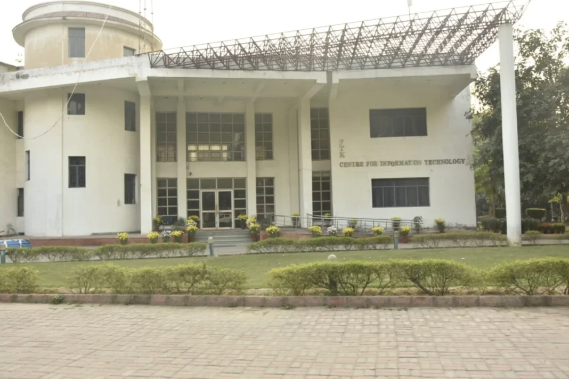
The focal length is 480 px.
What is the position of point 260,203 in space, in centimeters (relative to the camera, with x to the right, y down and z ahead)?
(-128, 72, 2533)

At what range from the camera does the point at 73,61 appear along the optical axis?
23078 mm

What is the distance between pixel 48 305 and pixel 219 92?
16.3m

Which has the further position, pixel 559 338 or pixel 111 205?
pixel 111 205

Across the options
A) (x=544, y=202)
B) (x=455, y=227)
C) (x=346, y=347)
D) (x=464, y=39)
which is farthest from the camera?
(x=544, y=202)

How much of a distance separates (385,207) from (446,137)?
4.57 metres

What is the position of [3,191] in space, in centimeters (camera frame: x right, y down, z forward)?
(-1353, 9, 2314)

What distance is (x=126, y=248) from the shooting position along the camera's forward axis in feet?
51.5

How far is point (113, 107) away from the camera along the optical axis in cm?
2223

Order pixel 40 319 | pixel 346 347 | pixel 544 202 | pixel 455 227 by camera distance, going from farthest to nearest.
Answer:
pixel 544 202, pixel 455 227, pixel 40 319, pixel 346 347

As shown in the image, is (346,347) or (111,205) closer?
(346,347)

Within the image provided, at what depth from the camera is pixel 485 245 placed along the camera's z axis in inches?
669

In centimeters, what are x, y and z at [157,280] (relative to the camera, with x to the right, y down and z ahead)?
(-224, 160, 845)

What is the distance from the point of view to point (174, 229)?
21562 mm

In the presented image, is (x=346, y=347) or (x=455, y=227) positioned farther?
(x=455, y=227)

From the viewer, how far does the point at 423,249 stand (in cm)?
1580

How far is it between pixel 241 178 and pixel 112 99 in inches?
291

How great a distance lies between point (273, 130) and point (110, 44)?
904 cm

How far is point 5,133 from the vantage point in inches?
917

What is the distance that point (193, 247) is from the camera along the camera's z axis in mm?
15906

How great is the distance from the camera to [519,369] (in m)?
4.62

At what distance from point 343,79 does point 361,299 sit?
15.9 m

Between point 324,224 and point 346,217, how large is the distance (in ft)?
3.77
